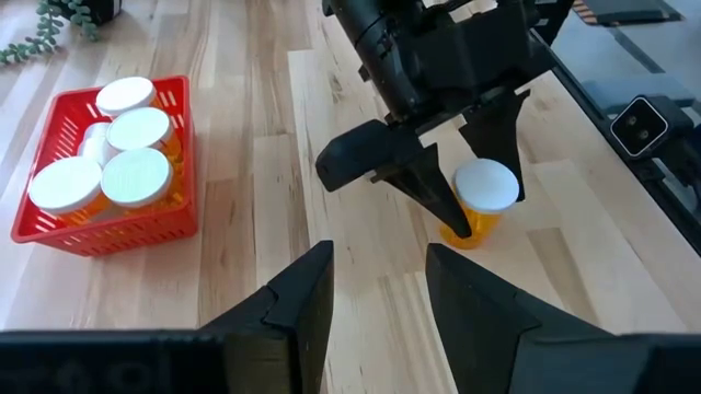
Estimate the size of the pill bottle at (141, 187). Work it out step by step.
Real size ≈ 4.6 cm
Endpoints: (133, 150), (148, 212)
Size in pixels = √((148 − 133)² + (212 − 150)²) = 64 px
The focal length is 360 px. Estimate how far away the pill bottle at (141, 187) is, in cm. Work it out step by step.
Depth = focal length × real size ÷ size in pixels = 360 × 4.6 ÷ 64 = 25.9 cm
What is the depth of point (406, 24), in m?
0.222
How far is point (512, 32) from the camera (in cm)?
18.9
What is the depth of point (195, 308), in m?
0.260
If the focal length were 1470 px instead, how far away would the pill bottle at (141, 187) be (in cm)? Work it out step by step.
Depth = focal length × real size ÷ size in pixels = 1470 × 4.6 ÷ 64 = 105.7 cm
